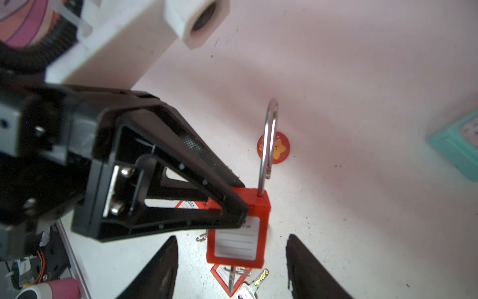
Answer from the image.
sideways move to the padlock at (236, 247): 0.6 centimeters to the right
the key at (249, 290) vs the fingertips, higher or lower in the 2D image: lower
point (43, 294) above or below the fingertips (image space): below
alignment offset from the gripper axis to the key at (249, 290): 2.8 centimeters to the right / 16.4 centimeters down
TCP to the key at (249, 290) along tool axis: 5.5 centimeters
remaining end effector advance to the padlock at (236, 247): 0.7 centimeters
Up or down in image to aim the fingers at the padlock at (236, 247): down
